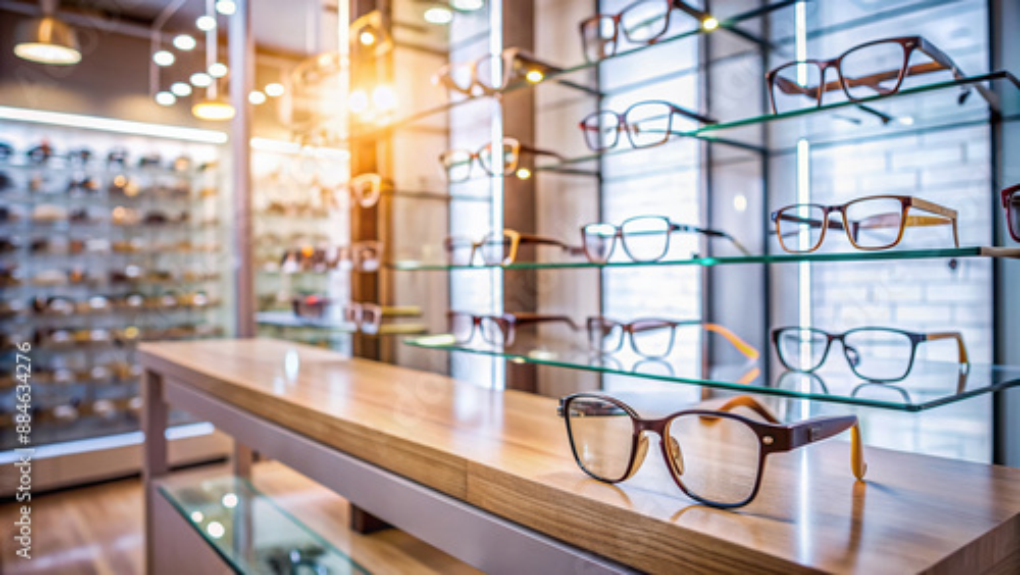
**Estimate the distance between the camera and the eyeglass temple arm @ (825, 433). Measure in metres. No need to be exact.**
about 0.45 m

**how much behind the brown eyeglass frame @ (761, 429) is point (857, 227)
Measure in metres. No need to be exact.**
about 0.15 m

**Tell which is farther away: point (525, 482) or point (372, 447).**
point (372, 447)

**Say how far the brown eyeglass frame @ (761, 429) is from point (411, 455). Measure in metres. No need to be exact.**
about 0.28 m

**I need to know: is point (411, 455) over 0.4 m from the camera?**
yes

